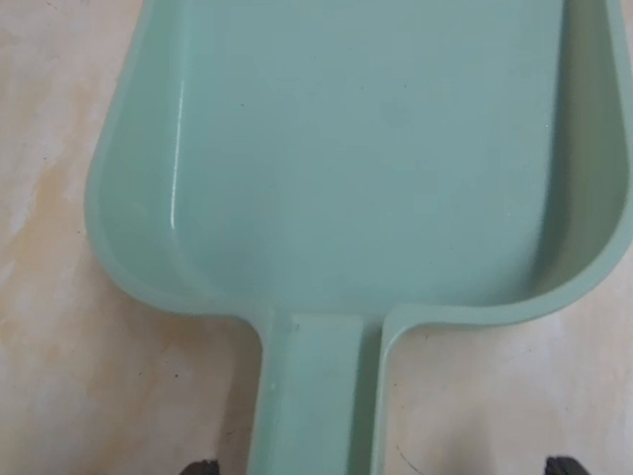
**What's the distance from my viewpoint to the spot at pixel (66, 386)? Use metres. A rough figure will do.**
Around 0.16 metres.

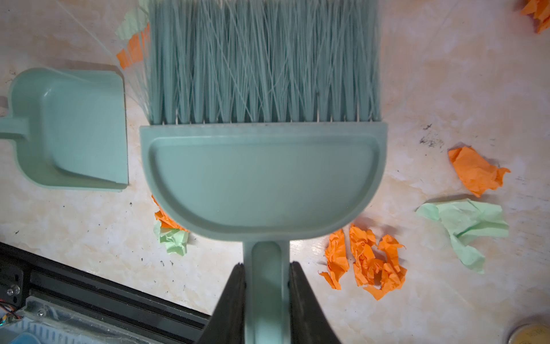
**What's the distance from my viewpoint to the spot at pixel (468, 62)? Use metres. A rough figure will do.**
Around 0.21 metres.

